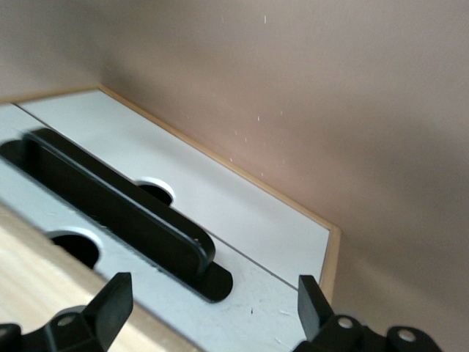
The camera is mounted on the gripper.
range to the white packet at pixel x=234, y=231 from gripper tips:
Not in the image.
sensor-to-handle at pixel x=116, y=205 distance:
20.4 centimeters.
